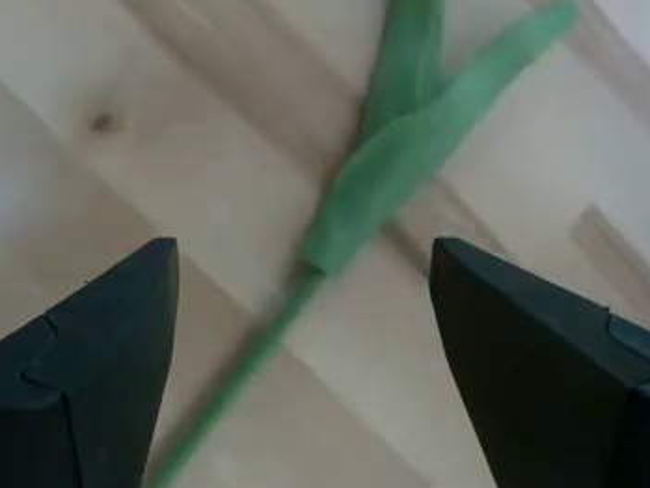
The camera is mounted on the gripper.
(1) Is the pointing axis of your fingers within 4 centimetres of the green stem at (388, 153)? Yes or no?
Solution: Yes.
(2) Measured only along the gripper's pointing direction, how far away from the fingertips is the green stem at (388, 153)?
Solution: 0.051 metres.
